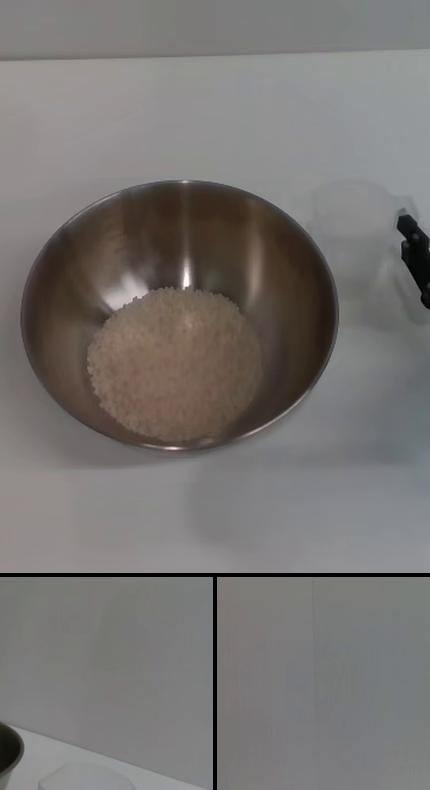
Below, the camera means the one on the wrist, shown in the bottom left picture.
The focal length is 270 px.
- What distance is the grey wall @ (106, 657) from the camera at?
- 0.472 m
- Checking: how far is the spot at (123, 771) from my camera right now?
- 0.447 m
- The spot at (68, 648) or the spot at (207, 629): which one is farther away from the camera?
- the spot at (68, 648)
